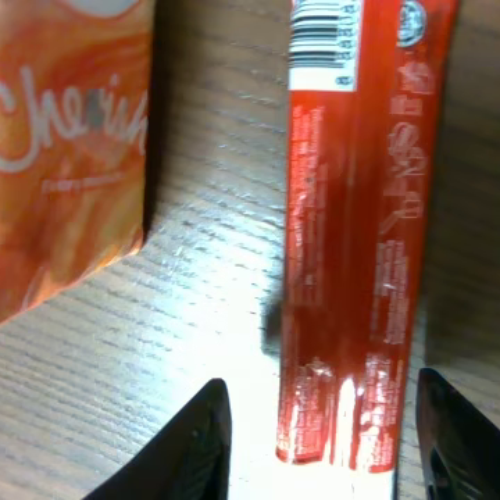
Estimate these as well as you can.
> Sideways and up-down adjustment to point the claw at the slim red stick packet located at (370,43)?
Right: 0.010 meters, up: 0.071 meters.
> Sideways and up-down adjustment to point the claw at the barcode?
Right: 0.002 meters, up: 0.070 meters.
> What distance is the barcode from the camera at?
0.080 meters.
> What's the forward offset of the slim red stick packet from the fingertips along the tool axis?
0.016 meters.
